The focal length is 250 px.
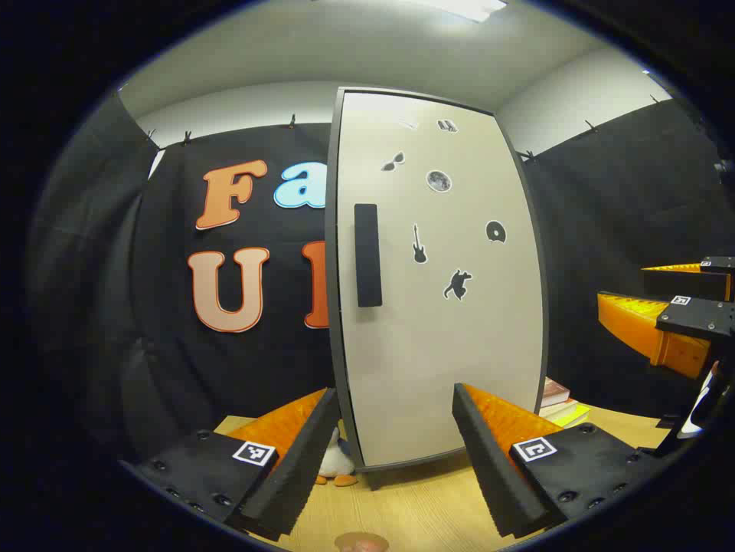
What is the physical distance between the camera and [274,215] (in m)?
0.790

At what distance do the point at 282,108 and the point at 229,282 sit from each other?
3.258 feet

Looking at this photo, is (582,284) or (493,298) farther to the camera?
(582,284)

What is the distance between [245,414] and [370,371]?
2.414 feet

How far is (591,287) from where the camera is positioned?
69.0 centimetres

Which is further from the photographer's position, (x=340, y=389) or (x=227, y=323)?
(x=227, y=323)

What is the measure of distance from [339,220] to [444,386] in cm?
32.7

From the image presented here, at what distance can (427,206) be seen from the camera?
1.166 feet

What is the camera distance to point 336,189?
0.351 metres

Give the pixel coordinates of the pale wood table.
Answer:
(431,506)

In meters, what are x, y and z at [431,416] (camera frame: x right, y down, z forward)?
(0.097, 0.258, 0.325)

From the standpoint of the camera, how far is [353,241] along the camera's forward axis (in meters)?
0.340

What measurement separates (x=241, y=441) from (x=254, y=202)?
889mm

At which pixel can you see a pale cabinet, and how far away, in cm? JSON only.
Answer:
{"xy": [439, 307], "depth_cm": 34.2}

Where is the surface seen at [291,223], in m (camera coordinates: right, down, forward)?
(-0.262, -0.201, 0.790)

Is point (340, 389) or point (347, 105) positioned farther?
point (347, 105)

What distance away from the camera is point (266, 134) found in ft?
2.838

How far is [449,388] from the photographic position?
0.331 m

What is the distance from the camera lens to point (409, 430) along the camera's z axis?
1.049 feet
